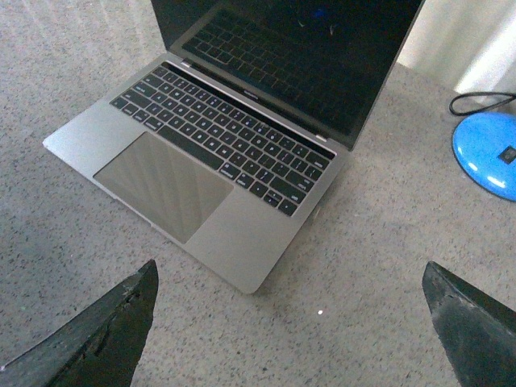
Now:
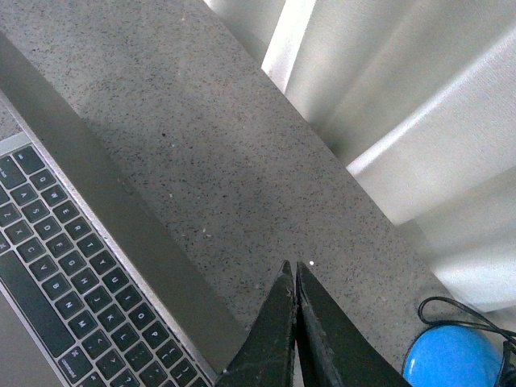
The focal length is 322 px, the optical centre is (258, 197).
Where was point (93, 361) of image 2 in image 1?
[240, 167]
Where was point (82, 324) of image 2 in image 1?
[224, 151]
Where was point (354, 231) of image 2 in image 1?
hidden
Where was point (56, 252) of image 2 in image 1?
[192, 121]
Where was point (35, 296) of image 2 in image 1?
[189, 143]
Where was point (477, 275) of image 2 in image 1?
[484, 65]
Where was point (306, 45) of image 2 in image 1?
out of view
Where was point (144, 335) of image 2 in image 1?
[265, 150]
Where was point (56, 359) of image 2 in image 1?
[217, 170]
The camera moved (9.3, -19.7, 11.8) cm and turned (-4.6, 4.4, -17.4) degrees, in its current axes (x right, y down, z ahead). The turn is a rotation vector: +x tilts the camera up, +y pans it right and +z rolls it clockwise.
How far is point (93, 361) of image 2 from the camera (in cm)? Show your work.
Same point in image 1: (240, 167)
Lens distortion: small
Corrected for the turn = (240, 167) rotated by (4.6, -4.4, 17.4) degrees = (229, 133)
Disparity in y = 133 - 361 = -228 px
Pixels from centre = 133 - 197 = -64 px
Depth = (focal length · move down - pixels from centre · move ahead) / disparity = (322 · (-19.7) - (-64) · 11.8) / (-228) = (-6343.4 - (-755.2)) / (-228) = -5588.2 / (-228) = 24.5 cm
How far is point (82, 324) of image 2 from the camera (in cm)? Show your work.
Same point in image 1: (224, 151)
Lens distortion: small
Corrected for the turn = (224, 151) rotated by (4.6, -4.4, 17.4) degrees = (218, 112)
Disparity in y = 112 - 324 = -212 px
Pixels from centre = 112 - 197 = -85 px
Depth = (focal length · move down - pixels from centre · move ahead) / disparity = (322 · (-19.7) - (-85) · 11.8) / (-212) = (-6343.4 - (-1003)) / (-212) = -5340.4 / (-212) = 25.2 cm
